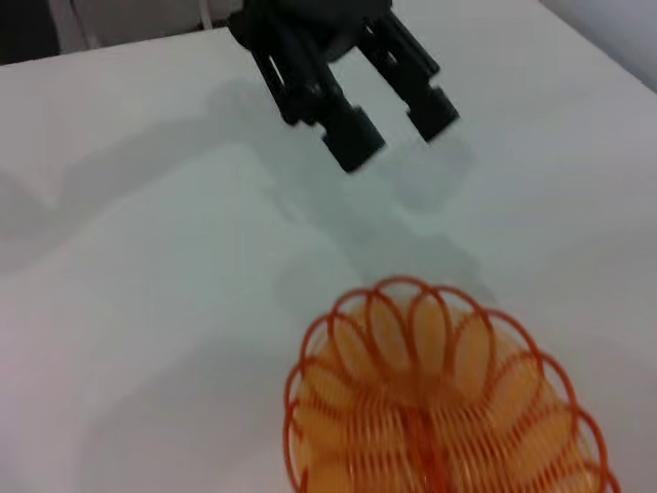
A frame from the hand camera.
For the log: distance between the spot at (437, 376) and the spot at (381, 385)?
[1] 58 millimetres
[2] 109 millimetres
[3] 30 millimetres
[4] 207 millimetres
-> [3] 30 millimetres
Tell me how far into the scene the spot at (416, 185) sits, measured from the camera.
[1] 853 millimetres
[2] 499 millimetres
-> [2] 499 millimetres
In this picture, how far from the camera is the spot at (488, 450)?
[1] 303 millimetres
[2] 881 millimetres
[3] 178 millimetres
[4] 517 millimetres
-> [1] 303 millimetres
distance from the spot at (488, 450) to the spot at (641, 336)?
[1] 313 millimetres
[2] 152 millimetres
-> [2] 152 millimetres
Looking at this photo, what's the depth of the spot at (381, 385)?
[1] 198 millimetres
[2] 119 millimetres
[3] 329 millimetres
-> [3] 329 millimetres
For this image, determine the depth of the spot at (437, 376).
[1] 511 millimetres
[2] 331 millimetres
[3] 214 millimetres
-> [2] 331 millimetres
